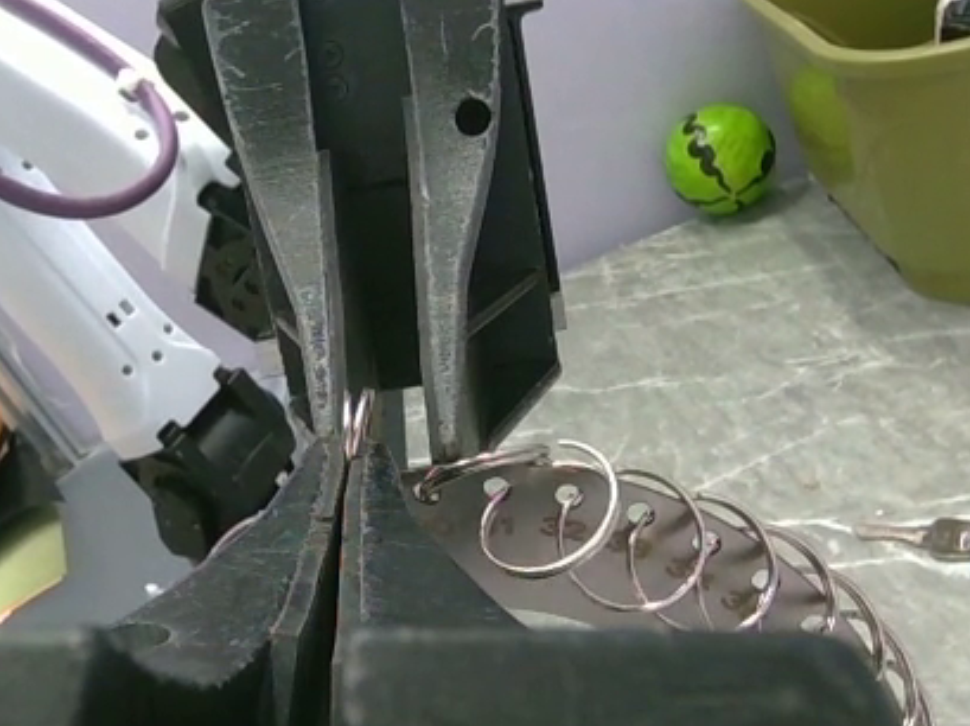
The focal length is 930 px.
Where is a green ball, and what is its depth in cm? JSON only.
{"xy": [719, 160], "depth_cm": 68.5}
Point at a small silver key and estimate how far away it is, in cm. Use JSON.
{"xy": [956, 539], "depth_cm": 41.8}
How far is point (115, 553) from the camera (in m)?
0.70
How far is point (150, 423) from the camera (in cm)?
48.8
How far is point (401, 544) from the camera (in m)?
0.10
